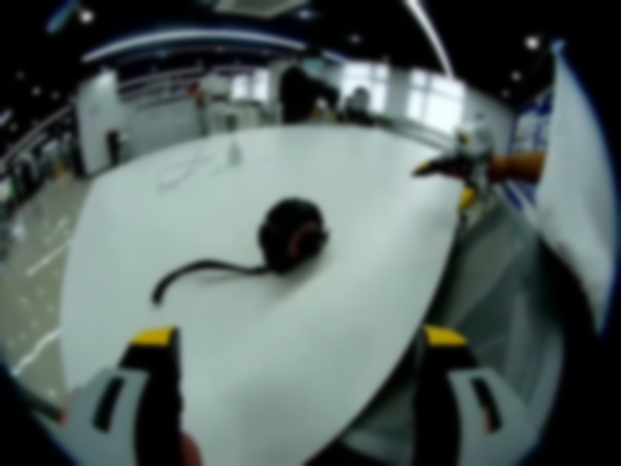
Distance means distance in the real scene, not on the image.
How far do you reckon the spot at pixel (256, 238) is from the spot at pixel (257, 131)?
About 38.9 inches.

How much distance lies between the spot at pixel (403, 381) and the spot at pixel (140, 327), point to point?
About 12.5 inches.

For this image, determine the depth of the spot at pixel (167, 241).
About 11.7 inches.

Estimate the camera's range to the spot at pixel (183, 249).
About 11.3 inches.

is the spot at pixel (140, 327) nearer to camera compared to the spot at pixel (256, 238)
Yes.

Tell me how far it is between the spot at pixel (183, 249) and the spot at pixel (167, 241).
About 1.8 inches.

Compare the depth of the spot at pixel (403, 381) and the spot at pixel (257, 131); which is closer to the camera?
The spot at pixel (403, 381).

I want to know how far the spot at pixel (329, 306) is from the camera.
About 9.3 inches.

